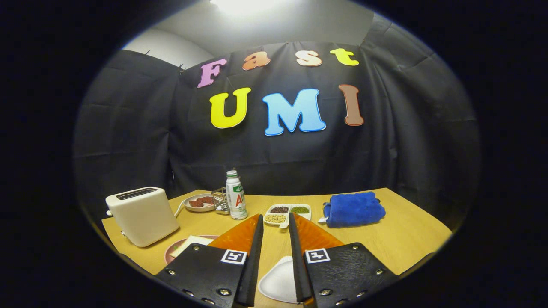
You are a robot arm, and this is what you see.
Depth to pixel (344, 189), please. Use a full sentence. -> In this image, the depth of pixel (344, 189) is roughly 74.2 centimeters.
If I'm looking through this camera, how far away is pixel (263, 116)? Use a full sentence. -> Pixel (263, 116) has a depth from the camera of 82.8 centimeters.
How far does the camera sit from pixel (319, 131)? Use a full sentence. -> Pixel (319, 131) lies at roughly 75.9 centimeters from the camera.
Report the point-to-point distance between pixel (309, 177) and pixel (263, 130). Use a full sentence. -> In the real scene, pixel (309, 177) and pixel (263, 130) are separated by 41.9 centimeters, point to point.
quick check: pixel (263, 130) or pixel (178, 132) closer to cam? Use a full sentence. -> Weighing pixel (263, 130) against pixel (178, 132) for camera distance, the nearer is pixel (263, 130).
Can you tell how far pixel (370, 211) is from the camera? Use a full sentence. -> The distance from the camera to pixel (370, 211) comes out to 32.8 centimeters.
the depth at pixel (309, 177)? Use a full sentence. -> The camera sees pixel (309, 177) at a depth of 77.6 centimeters.
